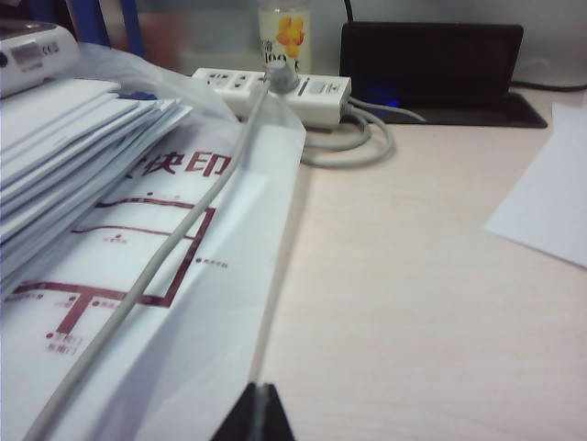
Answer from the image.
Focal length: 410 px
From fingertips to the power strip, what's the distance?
Roughly 401 millimetres
